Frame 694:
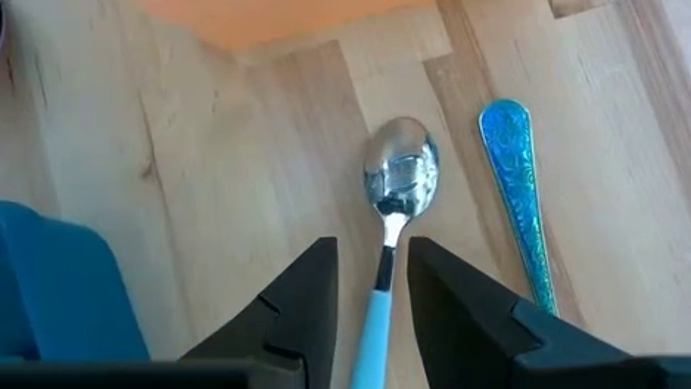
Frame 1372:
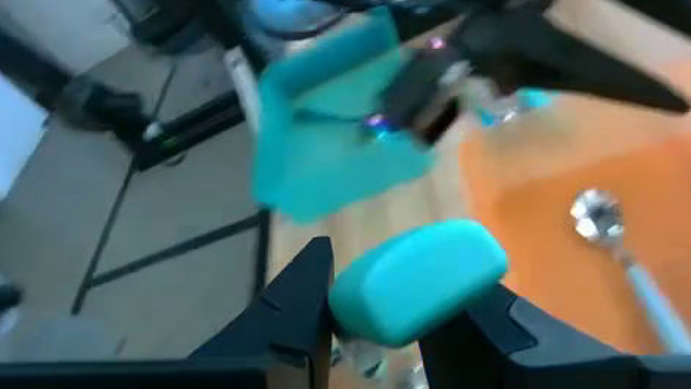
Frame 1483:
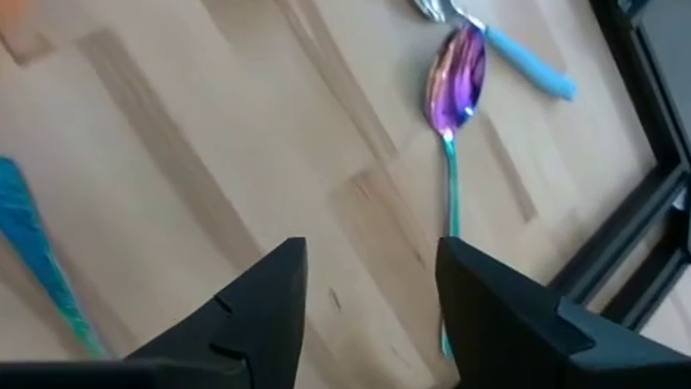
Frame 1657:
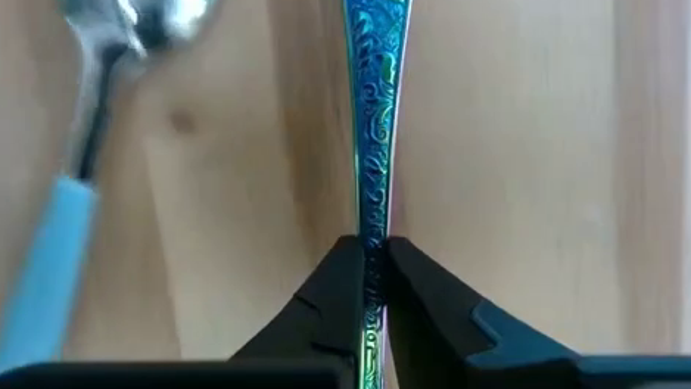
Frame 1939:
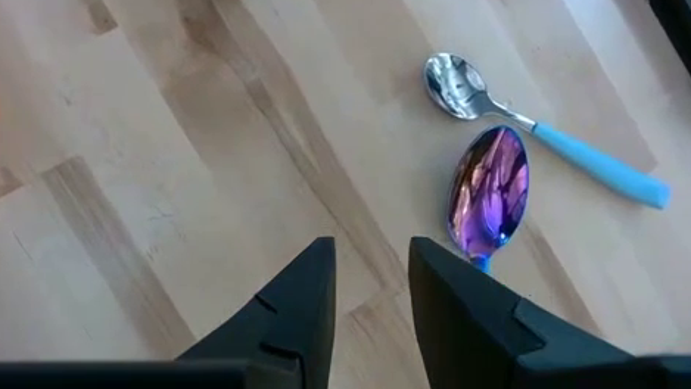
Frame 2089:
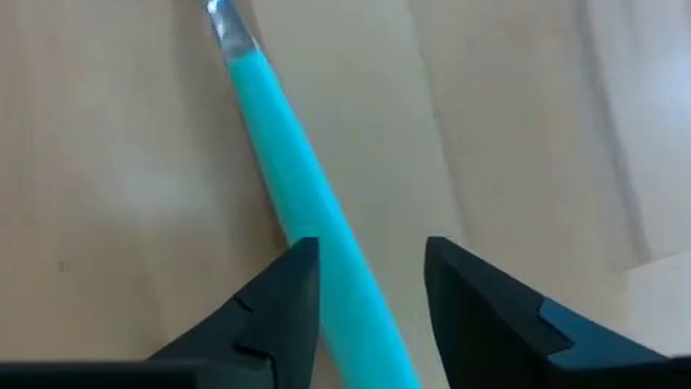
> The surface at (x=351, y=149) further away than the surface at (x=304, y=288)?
yes
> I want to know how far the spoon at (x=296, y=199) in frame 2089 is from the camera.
128 mm
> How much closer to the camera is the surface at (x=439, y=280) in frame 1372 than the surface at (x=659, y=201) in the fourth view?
53 mm
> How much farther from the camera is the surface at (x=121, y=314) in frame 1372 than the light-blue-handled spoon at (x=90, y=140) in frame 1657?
1705 mm
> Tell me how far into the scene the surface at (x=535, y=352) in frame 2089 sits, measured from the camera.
63 mm
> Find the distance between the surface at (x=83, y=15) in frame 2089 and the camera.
132 mm
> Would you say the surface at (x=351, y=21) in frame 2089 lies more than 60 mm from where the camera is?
yes
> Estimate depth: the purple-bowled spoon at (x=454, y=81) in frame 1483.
291 mm
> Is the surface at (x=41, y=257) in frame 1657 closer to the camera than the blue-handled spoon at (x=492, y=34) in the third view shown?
yes
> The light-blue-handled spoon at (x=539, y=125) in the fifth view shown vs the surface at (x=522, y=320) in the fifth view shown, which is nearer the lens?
the surface at (x=522, y=320) in the fifth view shown
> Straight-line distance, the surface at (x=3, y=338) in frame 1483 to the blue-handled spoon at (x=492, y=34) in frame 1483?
318 mm
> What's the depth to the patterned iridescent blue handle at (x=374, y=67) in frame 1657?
103 mm
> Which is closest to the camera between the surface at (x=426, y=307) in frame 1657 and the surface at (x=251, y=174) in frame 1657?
the surface at (x=426, y=307) in frame 1657
